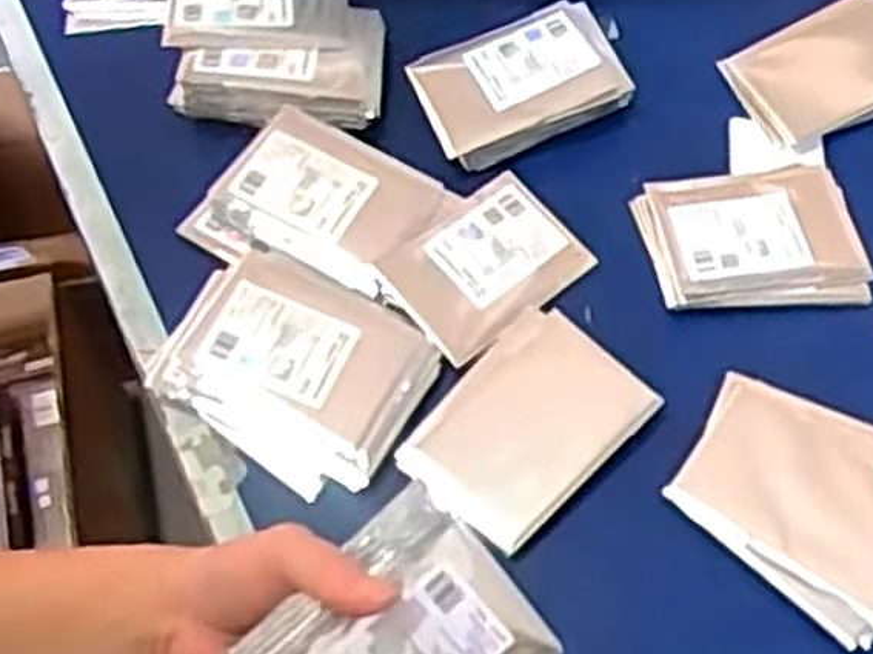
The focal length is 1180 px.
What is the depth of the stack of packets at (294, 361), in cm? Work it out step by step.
Edges: (197, 297), (398, 439)
Real size ≈ 11.8 cm
Size in the image = sqrt((398 - 197)^2 + (439 - 297)^2) = 246 px
Depth = focal length * real size / size in the image = 1180 * 11.8 / 246 = 56.6 cm
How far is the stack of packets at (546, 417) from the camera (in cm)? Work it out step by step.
Edges: (603, 348), (445, 510)
Real size ≈ 10.6 cm
Size in the image = sqrt((603 - 445)^2 + (510 - 348)^2) = 226 px
Depth = focal length * real size / size in the image = 1180 * 10.6 / 226 = 55.3 cm
